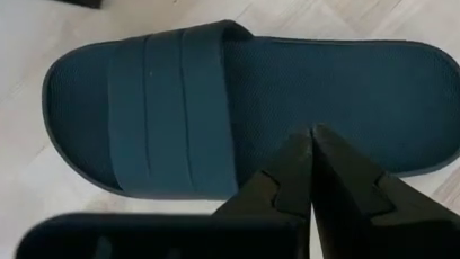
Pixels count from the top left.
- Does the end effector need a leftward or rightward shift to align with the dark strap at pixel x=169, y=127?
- left
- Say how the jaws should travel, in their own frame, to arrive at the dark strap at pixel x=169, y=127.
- 5.5 centimetres left, 2.5 centimetres down, 5.5 centimetres forward
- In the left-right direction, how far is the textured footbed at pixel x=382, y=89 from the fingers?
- 5.3 centimetres right
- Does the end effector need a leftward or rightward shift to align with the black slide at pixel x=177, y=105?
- left
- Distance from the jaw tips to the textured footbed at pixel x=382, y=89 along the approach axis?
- 8.5 centimetres
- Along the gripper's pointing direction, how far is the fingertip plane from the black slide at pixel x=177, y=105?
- 5.8 centimetres
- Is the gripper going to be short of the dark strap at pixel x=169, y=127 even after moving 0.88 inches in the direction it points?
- yes
